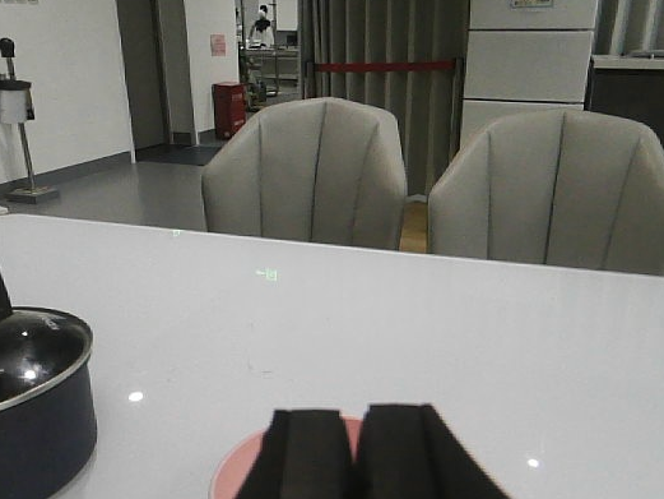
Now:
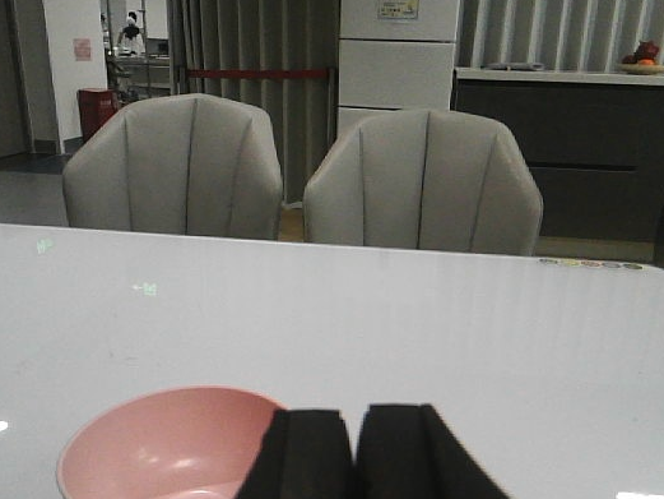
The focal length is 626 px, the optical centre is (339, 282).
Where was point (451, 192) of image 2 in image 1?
[586, 198]
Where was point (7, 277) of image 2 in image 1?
[157, 282]
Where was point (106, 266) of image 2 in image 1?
[243, 273]
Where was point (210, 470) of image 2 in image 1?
hidden
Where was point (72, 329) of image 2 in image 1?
[214, 338]
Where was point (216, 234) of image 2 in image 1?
[339, 235]
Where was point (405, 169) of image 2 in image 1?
[536, 173]
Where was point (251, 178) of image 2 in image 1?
[377, 181]
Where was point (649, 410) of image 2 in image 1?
out of view
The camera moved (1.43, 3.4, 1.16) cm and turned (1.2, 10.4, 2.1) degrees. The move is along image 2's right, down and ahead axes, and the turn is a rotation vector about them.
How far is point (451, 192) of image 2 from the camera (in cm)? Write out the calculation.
Match in image 1: (586, 198)
Lens distortion: small
With the camera's turn undone = (586, 198) rotated by (-1.2, -10.4, -2.1) degrees = (459, 209)
Disparity in y = 209 - 192 = 17 px
Pixels from centre = 209 - 282 = -73 px
Depth = (focal length * move down - pixels from centre * move ahead) / disparity = (626 * 3.4 - (-73) * 1.16) / 17 = (2128.4 - (-84.68)) / 17 = 2213.08 / 17 = 130.2 cm
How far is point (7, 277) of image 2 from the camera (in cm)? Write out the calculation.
Match in image 1: (157, 282)
Lens distortion: small
With the camera's turn undone = (157, 282) rotated by (-1.2, -10.4, -2.1) degrees = (26, 305)
Disparity in y = 305 - 277 = 28 px
Pixels from centre = 305 - 282 = 23 px
Depth = (focal length * move down - pixels from centre * move ahead) / disparity = (626 * 3.4 - 23 * 1.16) / 28 = (2128.4 - 26.68) / 28 = 2101.72 / 28 = 75.1 cm
